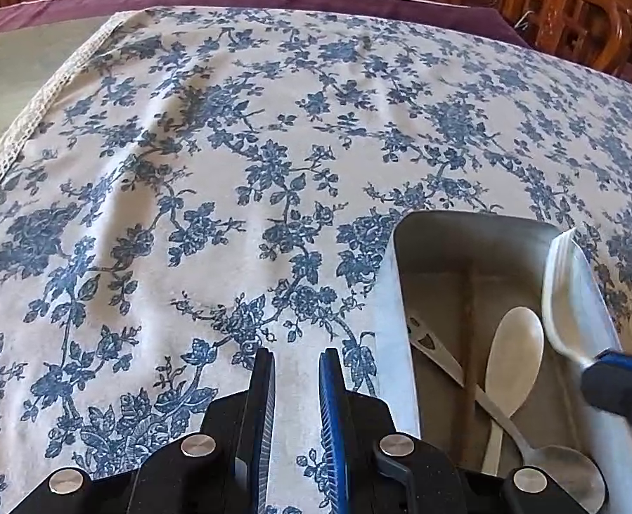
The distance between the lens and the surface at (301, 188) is 12.2 in.
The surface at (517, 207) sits 12.9 in from the camera.
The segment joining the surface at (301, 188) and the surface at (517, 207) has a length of 7.0 in.
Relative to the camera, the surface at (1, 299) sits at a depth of 8.7 in.
